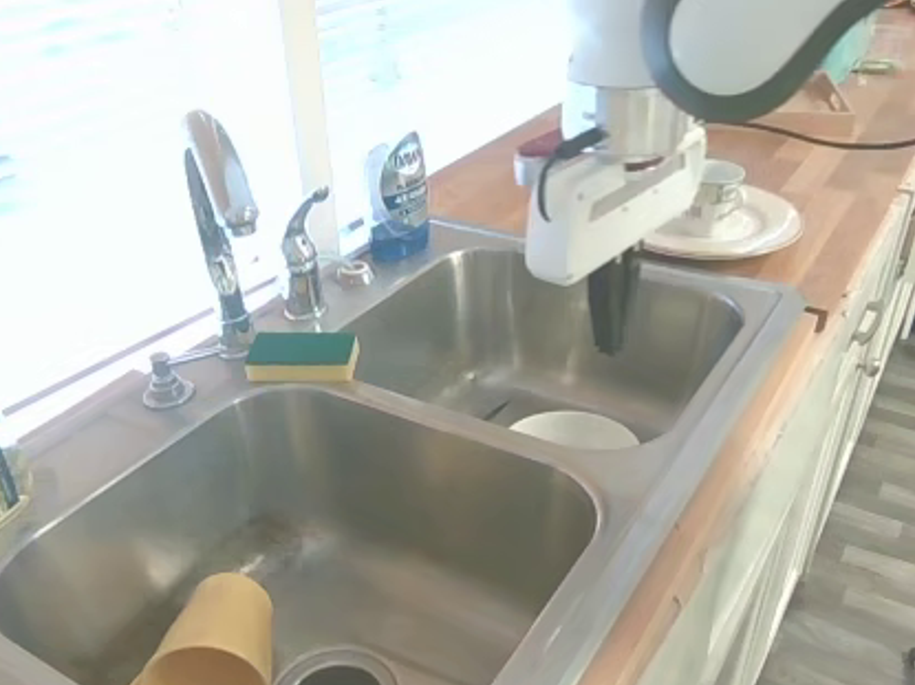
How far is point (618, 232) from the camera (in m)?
0.64
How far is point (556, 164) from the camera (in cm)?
57.9
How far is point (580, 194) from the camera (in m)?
0.58
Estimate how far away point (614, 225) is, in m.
0.63
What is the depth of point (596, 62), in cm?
58.1
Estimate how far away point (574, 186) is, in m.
0.58
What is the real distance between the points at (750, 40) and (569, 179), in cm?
15.8
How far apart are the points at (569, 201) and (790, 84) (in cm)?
15.9
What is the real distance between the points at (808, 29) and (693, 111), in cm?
7.4
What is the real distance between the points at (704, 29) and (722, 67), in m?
0.02
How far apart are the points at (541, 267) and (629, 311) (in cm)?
13.2
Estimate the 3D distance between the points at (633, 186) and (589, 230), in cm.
6.4
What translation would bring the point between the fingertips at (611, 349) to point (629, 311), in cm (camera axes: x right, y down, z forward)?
1.1, -3.0, -2.0
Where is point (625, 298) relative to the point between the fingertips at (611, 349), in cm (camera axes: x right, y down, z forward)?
0.5, -3.9, -3.3
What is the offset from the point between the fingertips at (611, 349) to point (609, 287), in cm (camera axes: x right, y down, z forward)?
-1.1, -4.6, -5.1
